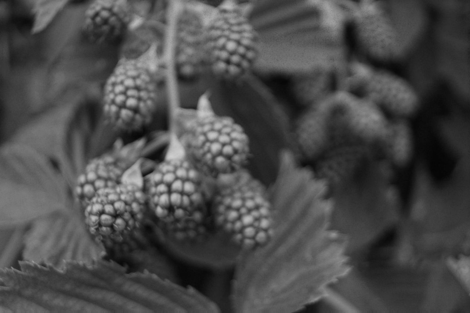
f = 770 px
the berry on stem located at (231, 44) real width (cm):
1.5
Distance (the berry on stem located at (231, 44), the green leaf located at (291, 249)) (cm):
7.2
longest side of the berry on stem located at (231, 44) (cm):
2.2
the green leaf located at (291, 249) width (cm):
3.4
